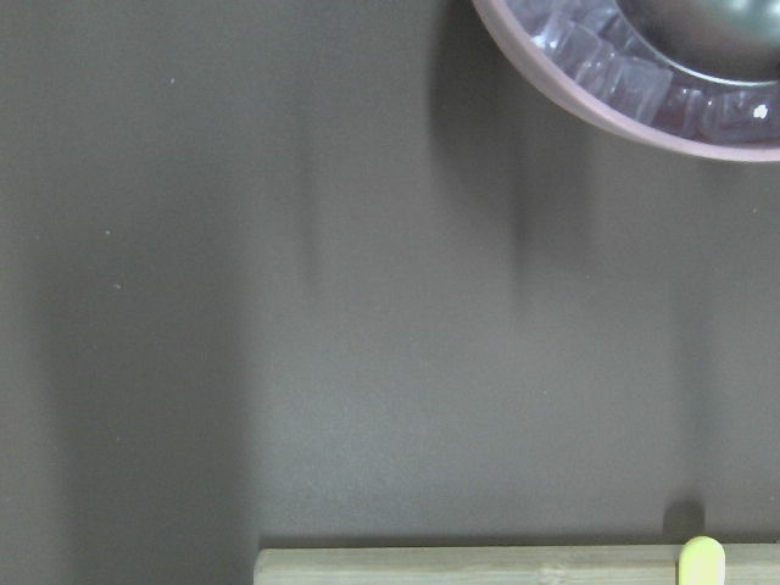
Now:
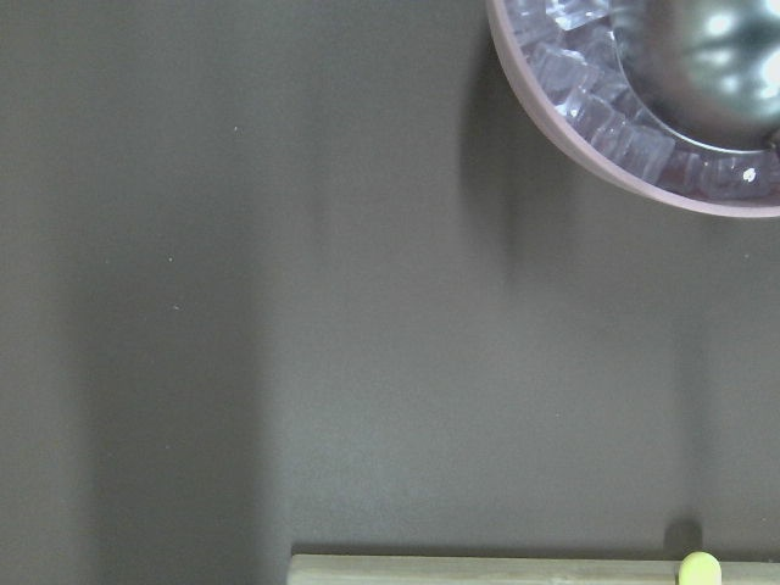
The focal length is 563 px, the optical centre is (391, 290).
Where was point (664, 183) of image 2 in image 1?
[661, 125]
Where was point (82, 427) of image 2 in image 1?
[23, 420]
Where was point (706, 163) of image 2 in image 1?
[709, 102]
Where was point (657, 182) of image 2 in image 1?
[653, 123]
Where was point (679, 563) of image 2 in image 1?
[680, 548]
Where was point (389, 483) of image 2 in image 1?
[362, 471]
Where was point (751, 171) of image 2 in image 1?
[762, 107]
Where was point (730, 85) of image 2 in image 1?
[739, 1]
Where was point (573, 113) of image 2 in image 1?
[552, 45]
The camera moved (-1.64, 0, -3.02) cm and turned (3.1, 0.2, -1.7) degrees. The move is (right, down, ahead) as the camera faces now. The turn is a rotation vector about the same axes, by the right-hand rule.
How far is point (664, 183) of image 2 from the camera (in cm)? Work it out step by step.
Same point in image 1: (661, 125)
Lens distortion: small
Without the rotation = (661, 125) rotated by (-3.1, -0.2, 1.7) degrees = (659, 166)
Disparity in y = 166 - 183 = -17 px
Pixels from centre = 166 - 290 = -124 px
Depth = (focal length * move down - pixels from centre * move ahead) / disparity = (563 * 0 - (-124) * (-3.02)) / (-17) = (0 - 374.48) / (-17) = -374.48 / (-17) = 22.0 cm
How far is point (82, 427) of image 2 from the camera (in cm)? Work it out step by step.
Same point in image 1: (23, 420)
Lens distortion: small
Without the rotation = (23, 420) rotated by (-3.1, -0.2, 1.7) degrees = (11, 442)
Disparity in x = 11 - 82 = -71 px
Pixels from centre = 11 - 391 = -380 px
Depth = (focal length * move right - pixels from centre * move ahead) / disparity = (563 * (-1.64) - (-380) * (-3.02)) / (-71) = (-923.32 - 1147.6) / (-71) = -2070.92 / (-71) = 29.2 cm
